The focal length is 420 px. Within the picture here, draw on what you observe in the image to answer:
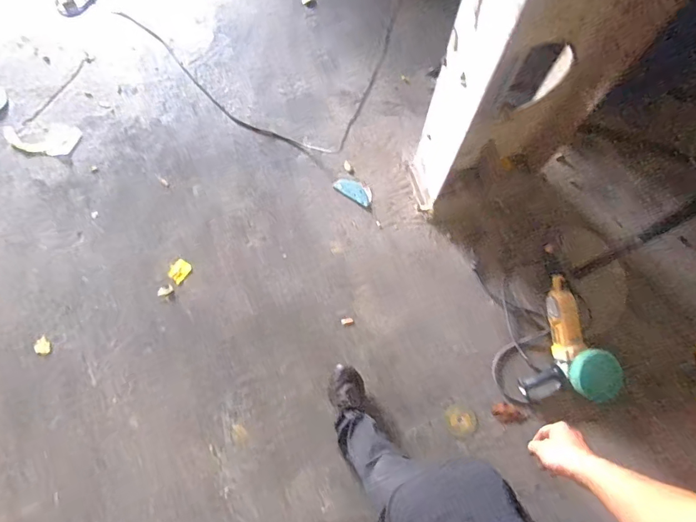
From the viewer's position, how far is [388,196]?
1.599 metres

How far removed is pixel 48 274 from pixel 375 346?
113.3 centimetres

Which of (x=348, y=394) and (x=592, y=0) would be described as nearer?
(x=592, y=0)

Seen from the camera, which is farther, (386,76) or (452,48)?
(386,76)

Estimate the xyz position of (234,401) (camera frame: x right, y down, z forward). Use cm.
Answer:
(-34.8, 43.7, 134.4)

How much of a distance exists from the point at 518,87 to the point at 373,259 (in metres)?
0.736

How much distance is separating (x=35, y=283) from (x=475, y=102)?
1.509 meters

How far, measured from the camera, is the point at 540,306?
1428 millimetres

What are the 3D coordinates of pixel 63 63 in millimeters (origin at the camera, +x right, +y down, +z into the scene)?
(-1173, -820, 1826)

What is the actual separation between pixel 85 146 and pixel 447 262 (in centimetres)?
143.5

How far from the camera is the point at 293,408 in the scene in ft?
4.399

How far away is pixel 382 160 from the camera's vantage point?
164.1 cm

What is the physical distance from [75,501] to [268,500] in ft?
1.772

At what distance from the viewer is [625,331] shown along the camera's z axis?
1384 millimetres

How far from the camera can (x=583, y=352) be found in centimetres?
126.4

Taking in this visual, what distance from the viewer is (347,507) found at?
1254 mm

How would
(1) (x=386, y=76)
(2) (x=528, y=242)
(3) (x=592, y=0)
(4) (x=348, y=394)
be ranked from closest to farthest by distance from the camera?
(3) (x=592, y=0)
(4) (x=348, y=394)
(2) (x=528, y=242)
(1) (x=386, y=76)

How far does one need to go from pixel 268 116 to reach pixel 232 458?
1.254 meters

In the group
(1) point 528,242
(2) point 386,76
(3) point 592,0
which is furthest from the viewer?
(2) point 386,76

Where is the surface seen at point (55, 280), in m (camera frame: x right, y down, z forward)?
(-0.984, 0.066, 1.489)

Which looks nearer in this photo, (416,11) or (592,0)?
(592,0)

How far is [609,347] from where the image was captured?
4.595 ft

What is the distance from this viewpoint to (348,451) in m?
1.153
